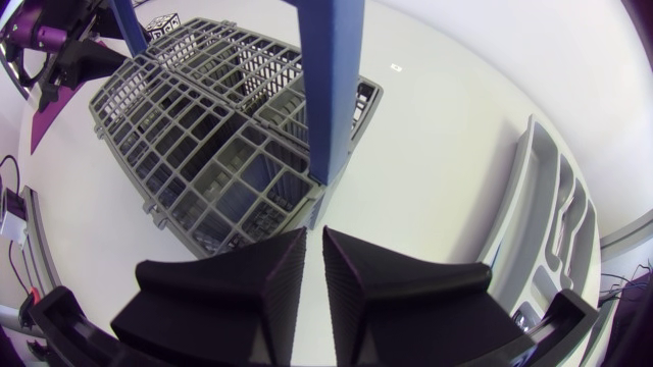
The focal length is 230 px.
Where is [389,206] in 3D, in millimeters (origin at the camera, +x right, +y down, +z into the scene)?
(76, 37, 236)

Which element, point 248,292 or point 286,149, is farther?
point 286,149

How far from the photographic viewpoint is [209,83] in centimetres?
14.5

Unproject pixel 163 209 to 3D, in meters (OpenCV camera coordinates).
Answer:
(-0.076, 0.019, 0.096)

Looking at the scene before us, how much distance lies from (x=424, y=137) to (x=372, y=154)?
84mm

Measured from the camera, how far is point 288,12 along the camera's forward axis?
40.5 cm

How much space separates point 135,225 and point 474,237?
1.311ft

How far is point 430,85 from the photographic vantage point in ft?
1.085

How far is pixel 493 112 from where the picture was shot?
12.77 inches

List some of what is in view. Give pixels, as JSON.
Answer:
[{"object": "tray", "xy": [552, 204]}]

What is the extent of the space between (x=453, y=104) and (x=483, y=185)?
5.53 inches

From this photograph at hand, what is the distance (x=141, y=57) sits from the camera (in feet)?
0.490

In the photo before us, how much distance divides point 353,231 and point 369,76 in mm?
230

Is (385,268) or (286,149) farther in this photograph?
(286,149)

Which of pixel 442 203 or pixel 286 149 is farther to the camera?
pixel 442 203

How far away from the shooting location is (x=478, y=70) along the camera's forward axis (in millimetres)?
379

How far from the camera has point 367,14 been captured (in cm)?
42.6

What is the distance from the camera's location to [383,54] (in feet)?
1.162
